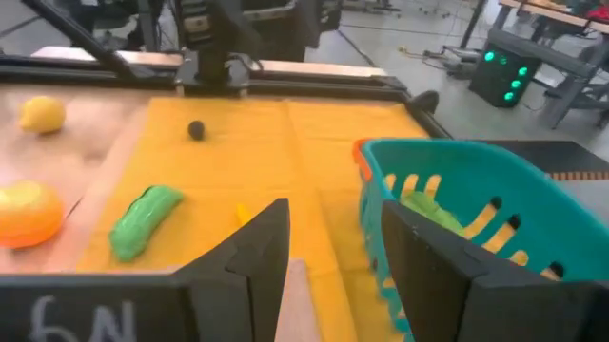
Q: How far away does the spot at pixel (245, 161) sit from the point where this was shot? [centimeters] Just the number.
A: 39.8
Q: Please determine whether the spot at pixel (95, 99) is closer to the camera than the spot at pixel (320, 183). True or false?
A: false
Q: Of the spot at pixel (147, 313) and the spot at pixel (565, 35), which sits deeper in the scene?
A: spot at pixel (565, 35)
